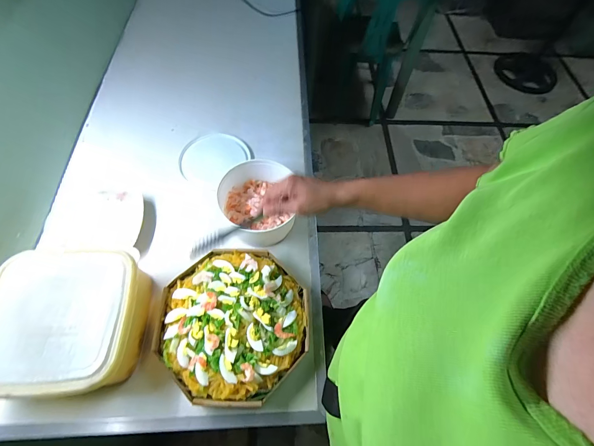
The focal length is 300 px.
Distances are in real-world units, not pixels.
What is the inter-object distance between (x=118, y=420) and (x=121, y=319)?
6.53 inches

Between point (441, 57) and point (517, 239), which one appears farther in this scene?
point (441, 57)

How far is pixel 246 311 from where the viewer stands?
1.673 feet

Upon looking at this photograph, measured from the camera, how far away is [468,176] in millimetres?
384

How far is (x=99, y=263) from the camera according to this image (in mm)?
484

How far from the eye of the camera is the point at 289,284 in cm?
56.0

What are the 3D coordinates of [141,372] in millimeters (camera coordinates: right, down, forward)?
(-263, 254, 506)

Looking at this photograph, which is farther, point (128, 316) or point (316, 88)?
point (316, 88)

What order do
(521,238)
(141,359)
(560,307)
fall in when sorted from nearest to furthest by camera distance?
(560,307)
(521,238)
(141,359)

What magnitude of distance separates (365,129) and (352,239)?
0.675 meters

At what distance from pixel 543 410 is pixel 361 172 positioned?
151.2cm

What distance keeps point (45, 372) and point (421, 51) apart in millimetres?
2284

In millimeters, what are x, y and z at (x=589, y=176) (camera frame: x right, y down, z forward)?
(168, -26, 171)

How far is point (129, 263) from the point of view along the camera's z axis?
487mm

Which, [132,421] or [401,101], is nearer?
[132,421]

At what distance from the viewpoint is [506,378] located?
0.156 meters

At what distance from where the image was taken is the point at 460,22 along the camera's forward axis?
2068mm

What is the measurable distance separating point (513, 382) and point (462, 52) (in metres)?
2.352

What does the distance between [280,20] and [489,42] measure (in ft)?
5.540

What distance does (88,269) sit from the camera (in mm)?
479

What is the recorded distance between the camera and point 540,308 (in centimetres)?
15.9

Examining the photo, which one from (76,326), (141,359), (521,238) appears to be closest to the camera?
(521,238)

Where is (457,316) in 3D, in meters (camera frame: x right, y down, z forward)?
(0.108, 0.063, 0.201)
